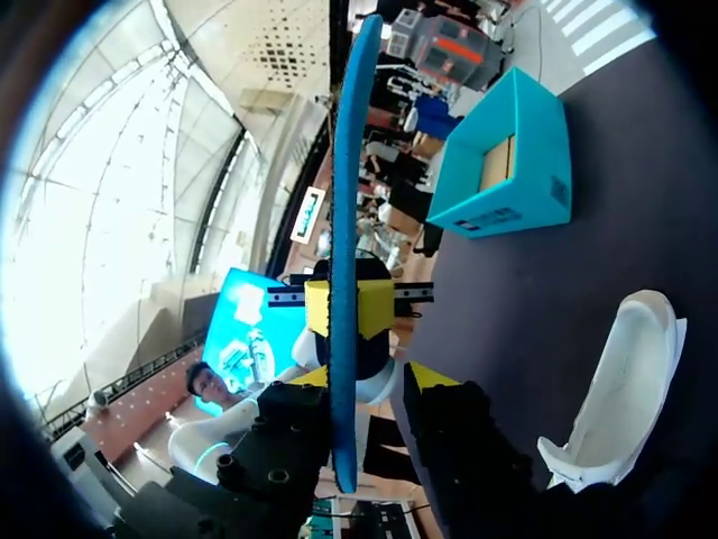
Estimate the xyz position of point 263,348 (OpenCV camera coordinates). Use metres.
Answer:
(-0.693, 0.448, 1.307)

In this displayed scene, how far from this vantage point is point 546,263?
32.7 centimetres

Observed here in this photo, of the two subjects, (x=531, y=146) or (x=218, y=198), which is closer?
(x=531, y=146)

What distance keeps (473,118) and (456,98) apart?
454.2cm

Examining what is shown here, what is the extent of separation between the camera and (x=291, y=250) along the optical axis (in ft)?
22.308

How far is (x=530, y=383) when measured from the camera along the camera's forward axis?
0.285 m

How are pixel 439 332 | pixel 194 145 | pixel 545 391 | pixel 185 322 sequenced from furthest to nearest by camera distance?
pixel 185 322
pixel 194 145
pixel 439 332
pixel 545 391

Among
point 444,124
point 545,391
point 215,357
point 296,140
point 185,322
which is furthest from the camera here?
point 296,140

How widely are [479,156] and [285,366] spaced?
4.766 feet

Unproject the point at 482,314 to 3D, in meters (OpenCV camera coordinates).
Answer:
(0.240, 0.086, 0.483)

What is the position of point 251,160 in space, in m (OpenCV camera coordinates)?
(-3.266, -3.092, 5.129)

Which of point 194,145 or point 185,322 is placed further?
point 185,322

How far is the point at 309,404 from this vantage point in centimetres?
7.1

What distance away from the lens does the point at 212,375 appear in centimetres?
100.9

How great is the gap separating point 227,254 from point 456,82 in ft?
20.797

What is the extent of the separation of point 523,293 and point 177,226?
19.828ft

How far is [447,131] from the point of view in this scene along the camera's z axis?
2.861m

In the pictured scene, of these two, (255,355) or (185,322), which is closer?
(255,355)

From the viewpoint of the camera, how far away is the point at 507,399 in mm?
318

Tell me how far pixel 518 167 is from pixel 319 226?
23.151 ft

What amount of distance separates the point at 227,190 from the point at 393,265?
4897 mm

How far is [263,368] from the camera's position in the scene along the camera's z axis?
1.275 metres

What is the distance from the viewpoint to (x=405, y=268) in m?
3.691
